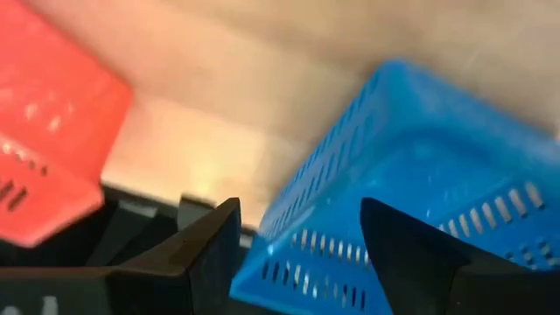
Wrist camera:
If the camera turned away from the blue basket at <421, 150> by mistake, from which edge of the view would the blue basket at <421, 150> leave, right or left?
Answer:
right
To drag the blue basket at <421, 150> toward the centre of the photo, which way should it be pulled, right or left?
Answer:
left
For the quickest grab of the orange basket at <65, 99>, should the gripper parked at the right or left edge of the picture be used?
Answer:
left
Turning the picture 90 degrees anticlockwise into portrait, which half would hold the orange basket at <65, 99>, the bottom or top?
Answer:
bottom
